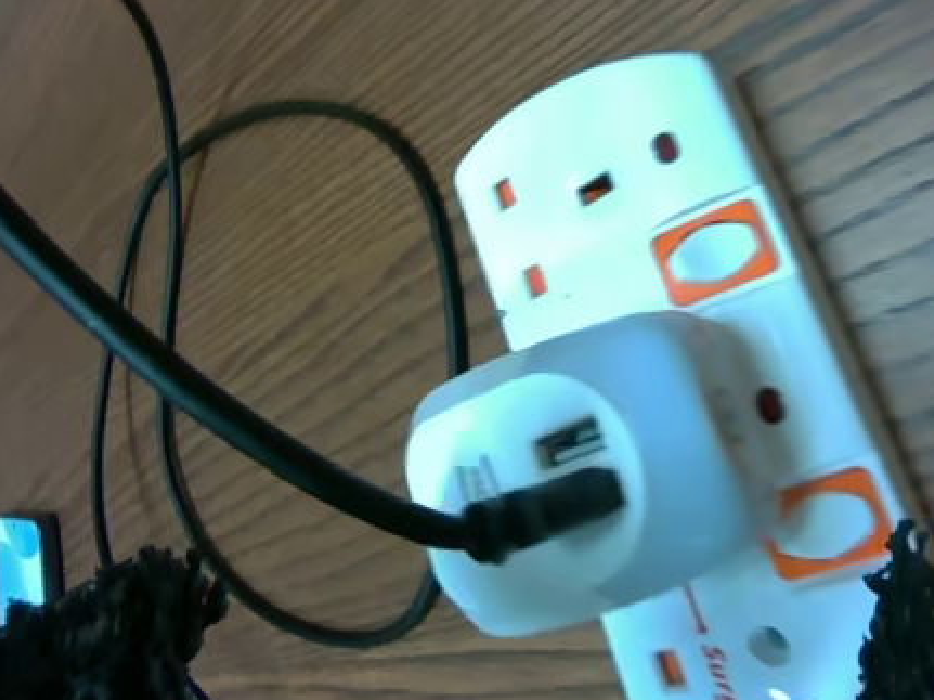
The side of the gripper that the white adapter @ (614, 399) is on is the right.
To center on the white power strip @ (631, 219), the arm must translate right.
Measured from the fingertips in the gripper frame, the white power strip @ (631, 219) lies 1.8 cm right, 3.2 cm up and 7.1 cm forward.
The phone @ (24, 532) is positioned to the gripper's left.
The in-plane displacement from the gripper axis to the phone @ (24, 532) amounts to 28.5 cm left and 18.7 cm down.
